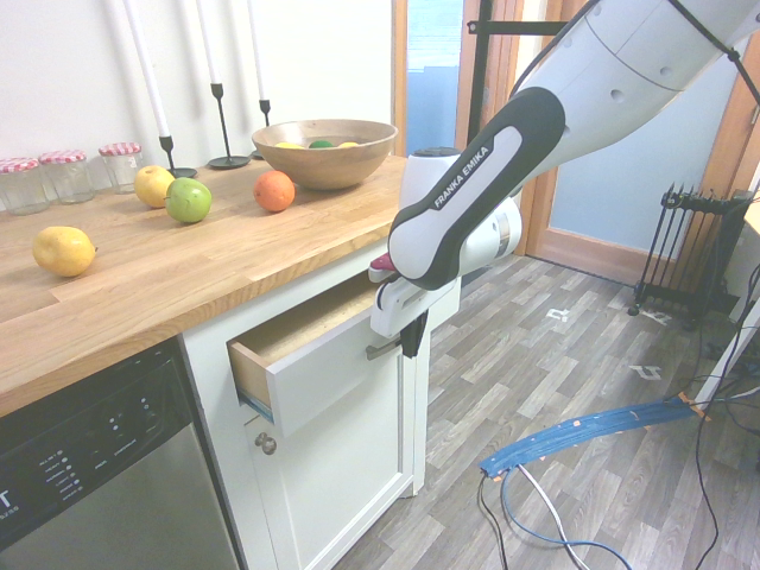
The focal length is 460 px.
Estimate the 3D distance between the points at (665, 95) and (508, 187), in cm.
14.6
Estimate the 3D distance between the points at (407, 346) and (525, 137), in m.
0.43
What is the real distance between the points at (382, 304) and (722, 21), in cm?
45.0
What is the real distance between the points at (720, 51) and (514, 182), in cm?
18.2
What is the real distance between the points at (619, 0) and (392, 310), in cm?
41.8
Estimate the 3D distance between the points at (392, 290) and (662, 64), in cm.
39.0
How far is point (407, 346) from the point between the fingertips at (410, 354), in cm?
2.9
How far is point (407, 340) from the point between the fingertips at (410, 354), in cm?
4.3
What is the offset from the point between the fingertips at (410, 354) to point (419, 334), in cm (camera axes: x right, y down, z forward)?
1.4, -3.7, -2.6
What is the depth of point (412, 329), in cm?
73.8
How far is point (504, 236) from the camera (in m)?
0.56
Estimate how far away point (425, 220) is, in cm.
50.6
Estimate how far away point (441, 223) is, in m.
0.49
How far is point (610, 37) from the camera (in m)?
0.38
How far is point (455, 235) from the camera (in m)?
0.49
